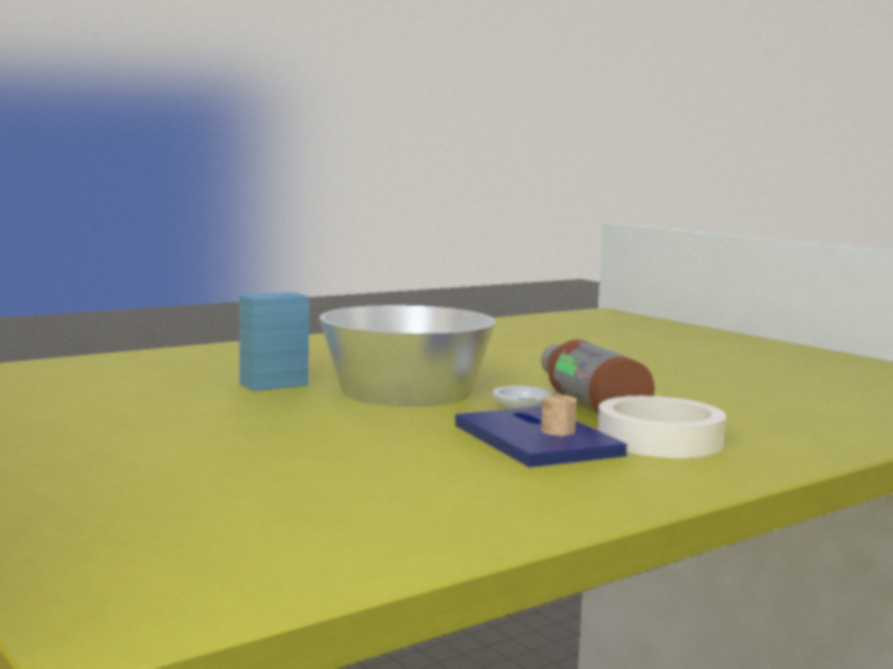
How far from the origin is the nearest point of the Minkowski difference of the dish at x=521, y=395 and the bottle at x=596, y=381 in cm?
1
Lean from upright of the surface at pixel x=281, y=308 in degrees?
0
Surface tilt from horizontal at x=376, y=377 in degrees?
72
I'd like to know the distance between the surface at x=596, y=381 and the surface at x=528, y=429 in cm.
9
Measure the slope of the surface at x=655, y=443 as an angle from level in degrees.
90
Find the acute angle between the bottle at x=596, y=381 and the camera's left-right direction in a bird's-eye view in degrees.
71
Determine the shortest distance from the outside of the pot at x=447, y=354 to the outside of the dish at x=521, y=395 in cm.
2
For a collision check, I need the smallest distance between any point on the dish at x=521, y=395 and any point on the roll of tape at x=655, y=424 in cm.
7
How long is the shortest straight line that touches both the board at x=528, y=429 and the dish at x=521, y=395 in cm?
2
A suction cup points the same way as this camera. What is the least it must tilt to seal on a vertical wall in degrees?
10
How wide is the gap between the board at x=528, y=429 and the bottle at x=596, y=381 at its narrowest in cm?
3
